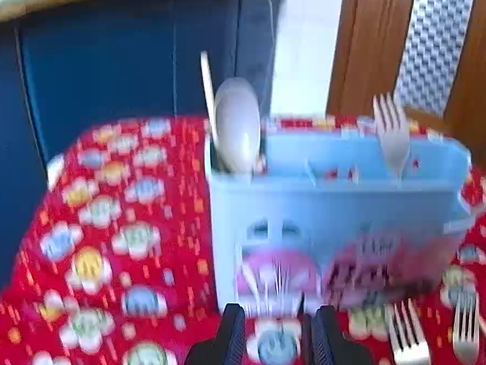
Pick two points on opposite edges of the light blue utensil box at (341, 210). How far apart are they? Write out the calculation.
Real span ≈ 12.4 cm
Opposite edges: (335, 132), (350, 306)
Span in pixels = √((350 - 335)² + (306 - 132)²) = 175 px
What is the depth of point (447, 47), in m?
1.19
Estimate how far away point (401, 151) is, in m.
0.23
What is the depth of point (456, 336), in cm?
22.4
